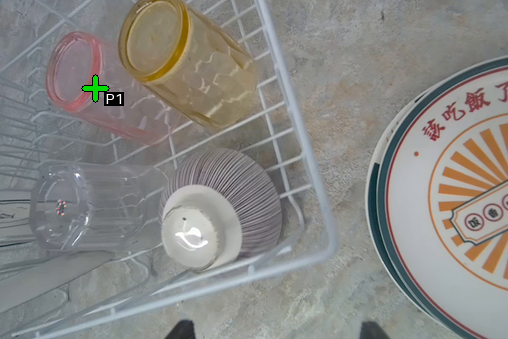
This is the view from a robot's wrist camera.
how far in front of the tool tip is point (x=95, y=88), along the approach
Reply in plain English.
17.7 cm ahead.
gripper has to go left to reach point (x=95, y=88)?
Yes
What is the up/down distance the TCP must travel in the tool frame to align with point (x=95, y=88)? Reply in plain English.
3.9 cm up.
